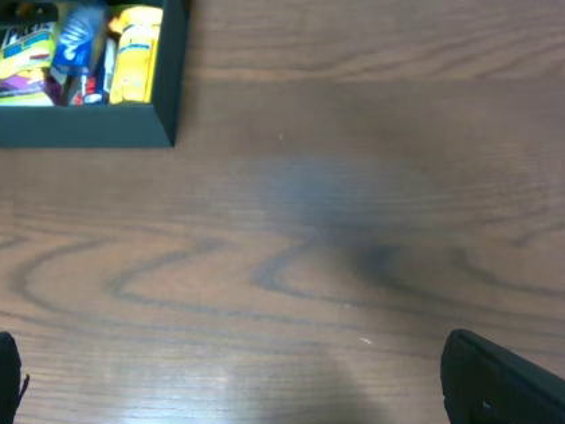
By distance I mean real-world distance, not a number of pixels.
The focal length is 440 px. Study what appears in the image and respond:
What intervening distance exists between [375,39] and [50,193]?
15.17 inches

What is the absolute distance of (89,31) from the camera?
1.377ft

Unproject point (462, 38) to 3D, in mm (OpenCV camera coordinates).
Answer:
(190, -187, 492)

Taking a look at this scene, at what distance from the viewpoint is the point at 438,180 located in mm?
431

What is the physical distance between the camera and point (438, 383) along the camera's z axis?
0.367 meters

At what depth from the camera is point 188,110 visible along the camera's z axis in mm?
456

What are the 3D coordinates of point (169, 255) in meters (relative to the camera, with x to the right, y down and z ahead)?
(-0.106, 0.041, 0.399)

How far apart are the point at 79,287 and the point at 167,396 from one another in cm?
12.8

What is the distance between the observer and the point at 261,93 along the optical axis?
1.527 ft

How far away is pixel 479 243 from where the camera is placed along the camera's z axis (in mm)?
409

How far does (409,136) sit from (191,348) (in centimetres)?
29.0

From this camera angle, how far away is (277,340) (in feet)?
1.230

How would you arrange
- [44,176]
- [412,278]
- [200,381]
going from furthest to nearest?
1. [44,176]
2. [412,278]
3. [200,381]

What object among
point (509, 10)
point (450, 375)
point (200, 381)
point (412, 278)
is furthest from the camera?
point (509, 10)

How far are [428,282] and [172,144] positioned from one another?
0.273 meters

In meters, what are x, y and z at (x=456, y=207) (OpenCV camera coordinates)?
(0.157, -0.004, 0.421)

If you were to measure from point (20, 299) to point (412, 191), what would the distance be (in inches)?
15.06

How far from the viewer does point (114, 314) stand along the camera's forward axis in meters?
0.378

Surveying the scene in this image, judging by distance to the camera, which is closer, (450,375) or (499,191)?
(450,375)

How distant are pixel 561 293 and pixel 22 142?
20.65 inches

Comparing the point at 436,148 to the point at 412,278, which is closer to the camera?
the point at 412,278

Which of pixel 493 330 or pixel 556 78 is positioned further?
pixel 556 78

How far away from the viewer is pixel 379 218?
1.367 feet
